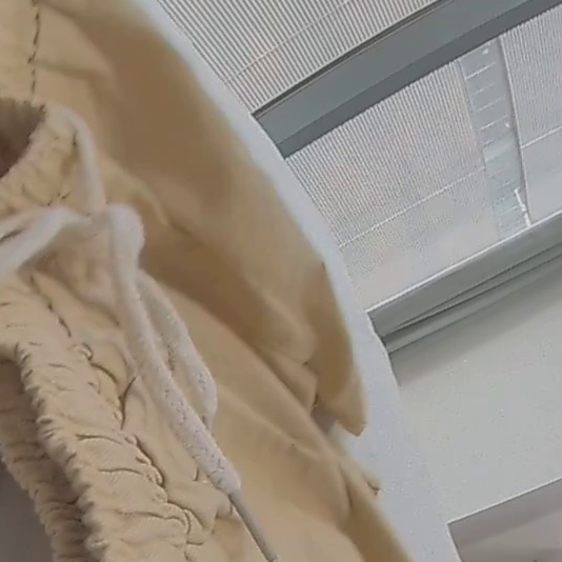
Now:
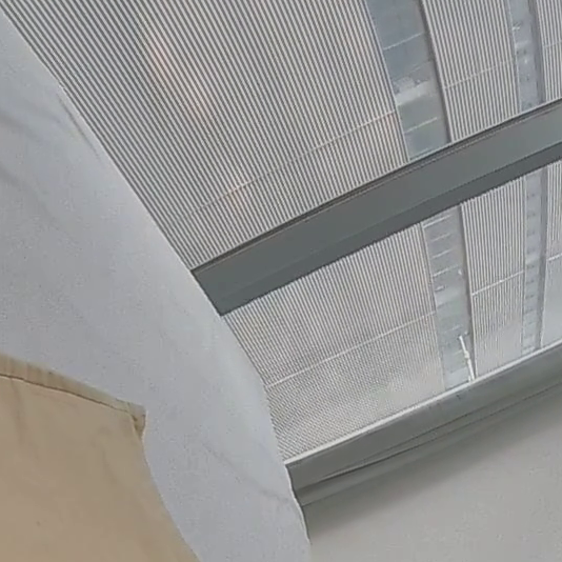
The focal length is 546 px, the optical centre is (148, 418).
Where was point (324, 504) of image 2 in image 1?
[397, 357]
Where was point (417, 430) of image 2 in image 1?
[491, 271]
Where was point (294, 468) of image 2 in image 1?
[367, 319]
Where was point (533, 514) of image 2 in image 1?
out of view
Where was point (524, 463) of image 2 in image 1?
out of view
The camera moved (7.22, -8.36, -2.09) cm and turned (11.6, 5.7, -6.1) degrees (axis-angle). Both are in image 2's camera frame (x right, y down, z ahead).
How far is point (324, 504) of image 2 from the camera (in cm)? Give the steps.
In image 1: (397, 357)
Lens distortion: too large to triangulate
Estimated depth ≈ 221.9 cm
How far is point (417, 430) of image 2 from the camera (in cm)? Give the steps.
In image 1: (491, 271)
Lens distortion: too large to triangulate
Estimated depth ≈ 200.4 cm
